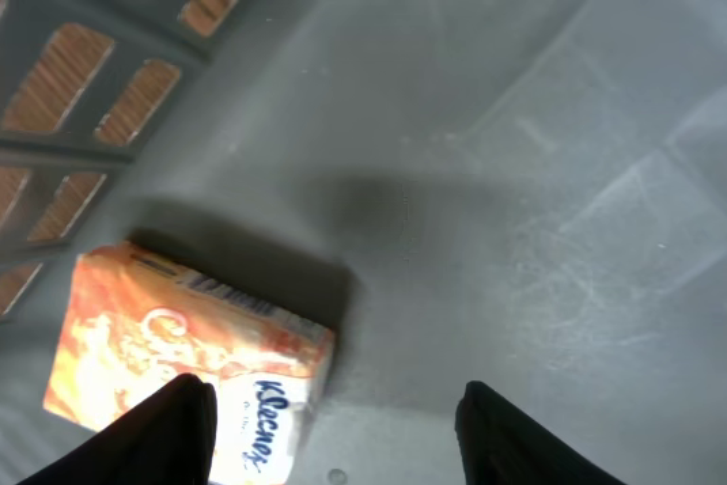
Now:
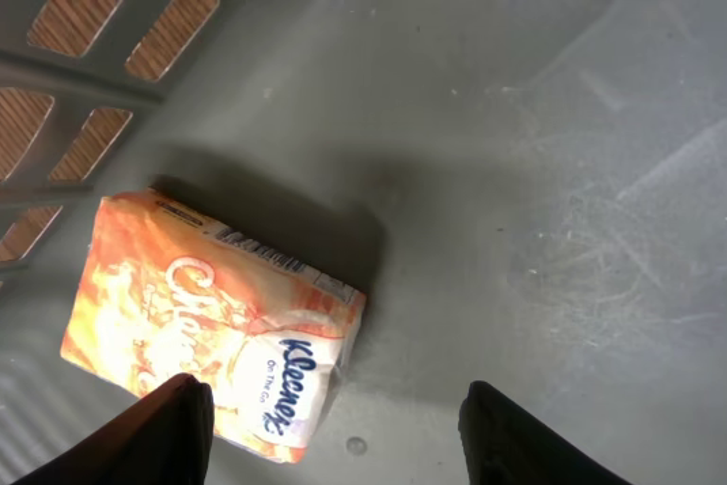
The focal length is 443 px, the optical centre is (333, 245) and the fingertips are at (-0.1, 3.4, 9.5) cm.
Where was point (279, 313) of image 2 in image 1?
[250, 356]
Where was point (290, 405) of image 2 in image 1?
[266, 443]
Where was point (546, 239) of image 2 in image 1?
[499, 272]
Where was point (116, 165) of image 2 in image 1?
[91, 221]
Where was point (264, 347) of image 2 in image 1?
[238, 389]
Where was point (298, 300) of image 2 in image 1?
[267, 343]
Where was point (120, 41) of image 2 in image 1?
[88, 114]
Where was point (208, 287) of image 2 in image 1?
[182, 335]
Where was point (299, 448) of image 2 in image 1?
out of view
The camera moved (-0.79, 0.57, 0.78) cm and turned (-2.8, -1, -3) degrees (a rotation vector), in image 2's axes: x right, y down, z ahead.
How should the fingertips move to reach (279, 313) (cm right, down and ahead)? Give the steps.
Same point in image 1: (250, 356)
Lens distortion: small
With the camera's turn undone = (250, 356) rotated by (2.8, 1, 3) degrees = (254, 329)
Disparity in x = 254 - 279 = -25 px
Pixels from centre = 254 - 333 = -79 px
Depth = (focal length * move right - pixels from centre * move ahead) / disparity = (443 * (-0.79) - (-79) * 0.78) / (-25) = (-349.97 - (-61.62)) / (-25) = -288.35 / (-25) = 11.5 cm
Right of the camera = (x - centre x) * depth / focal length = (279 - 333) * 11.5 / 443 = -1.4 cm
Down from the camera = (y - centre y) * depth / focal length = (313 - 245) * 11.5 / 443 = 1.8 cm
From the fingertips = (right, down, depth) - fingertips = (-1.4, 1.8, 11.5) - (-0.1, 3.4, 9.5) = (-1.3, -1.6, 2.0) cm
Would the fingertips close on that exact spot? no
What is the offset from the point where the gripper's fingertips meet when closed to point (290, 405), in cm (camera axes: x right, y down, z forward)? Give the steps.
Same point in image 1: (266, 443)
Lens distortion: small
With the camera's turn undone = (266, 443) rotated by (2.8, 1, 3) degrees = (266, 414)
Disparity in x = 266 - 290 = -24 px
Pixels from centre = 266 - 333 = -67 px
Depth = (focal length * move right - pixels from centre * move ahead) / disparity = (443 * (-0.79) - (-67) * 0.78) / (-24) = (-349.97 - (-52.26)) / (-24) = -297.71 / (-24) = 12.4 cm
Right of the camera = (x - centre x) * depth / focal length = (290 - 333) * 12.4 / 443 = -1.2 cm
Down from the camera = (y - centre y) * depth / focal length = (405 - 245) * 12.4 / 443 = 4.5 cm
From the fingertips = (right, down, depth) - fingertips = (-1.2, 4.5, 12.4) - (-0.1, 3.4, 9.5) = (-1.1, 1.1, 2.9) cm
Would the fingertips close on that exact spot? no
